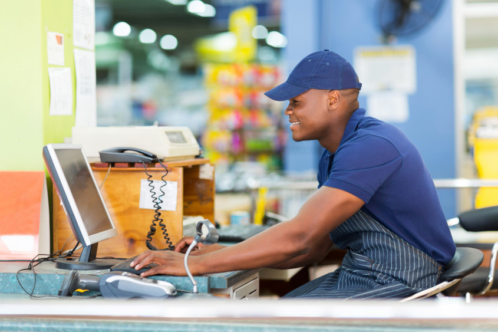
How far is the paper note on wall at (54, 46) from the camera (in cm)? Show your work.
Endpoints: (55, 32), (55, 65)
True span ≈ 15.2 cm
Span in pixels = 65 - 32 = 33 px
Focal length ≈ 1090 px
Distance from the camera = focal length · true span / span in pixels = 1090 · 15.2 / 33 = 502.1 cm
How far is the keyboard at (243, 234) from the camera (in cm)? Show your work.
Endpoints: (217, 229), (269, 226)
True span ≈ 27.6 cm
Span in pixels = √((269 - 217)² + (229 - 226)²) = 52 px
Distance from the camera = focal length · true span / span in pixels = 1090 · 27.6 / 52 = 578.5 cm
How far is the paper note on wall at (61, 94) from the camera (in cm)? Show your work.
Endpoints: (59, 67), (61, 115)
True span ≈ 22.5 cm
Span in pixels = √((61 - 59)² + (115 - 67)²) = 48 px
Distance from the camera = focal length · true span / span in pixels = 1090 · 22.5 / 48 = 510.9 cm
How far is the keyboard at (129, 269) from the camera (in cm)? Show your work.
Endpoints: (110, 270), (155, 265)
True span ≈ 15.9 cm
Span in pixels = √((155 - 110)² + (270 - 265)²) = 45 px
Distance from the camera = focal length · true span / span in pixels = 1090 · 15.9 / 45 = 385.1 cm
